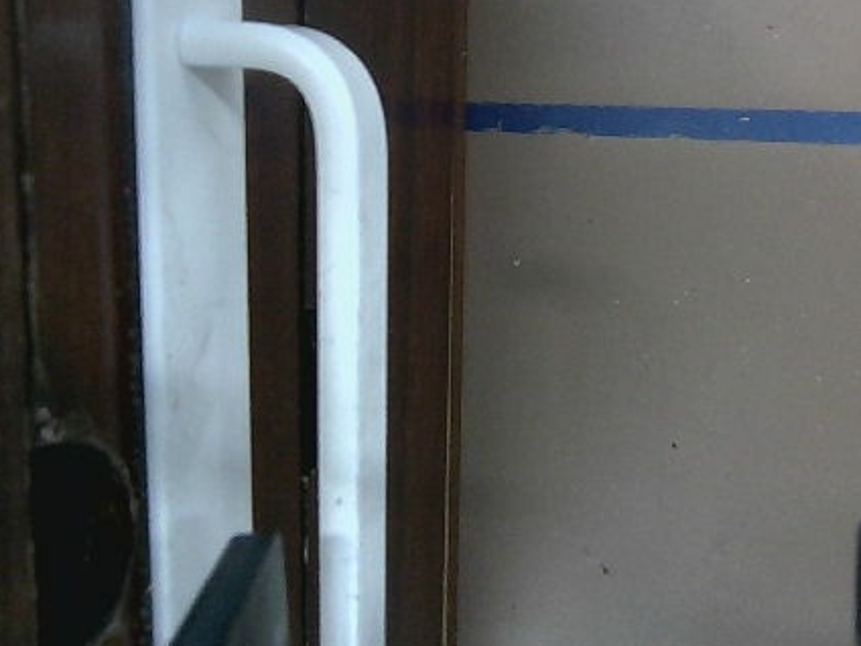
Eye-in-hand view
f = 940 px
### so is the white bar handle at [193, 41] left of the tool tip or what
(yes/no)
yes

